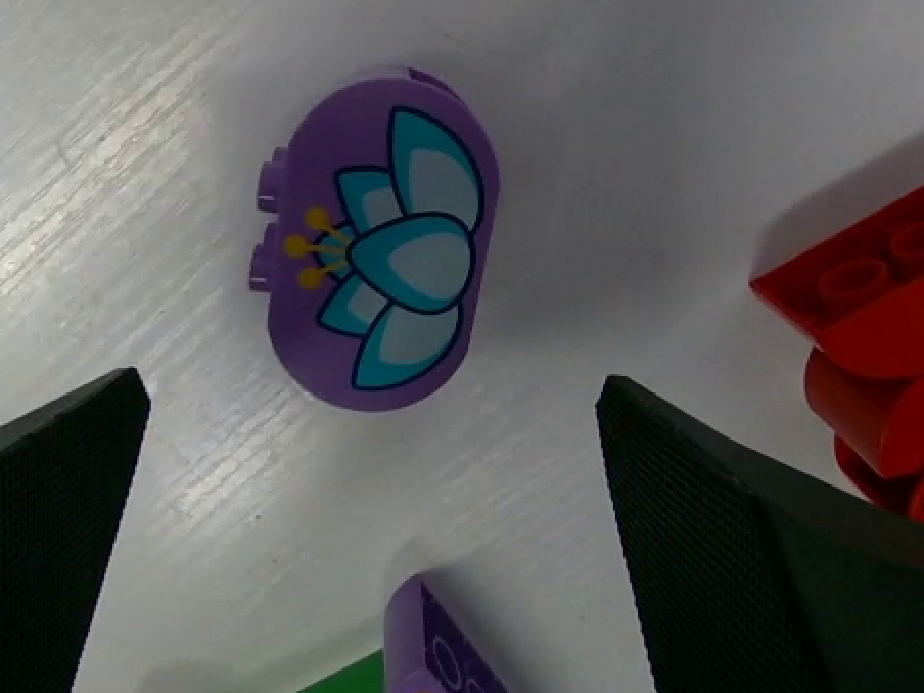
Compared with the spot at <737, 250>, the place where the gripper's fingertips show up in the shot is lower.
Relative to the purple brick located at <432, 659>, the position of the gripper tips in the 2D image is higher.
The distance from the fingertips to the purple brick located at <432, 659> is 8.0 cm.
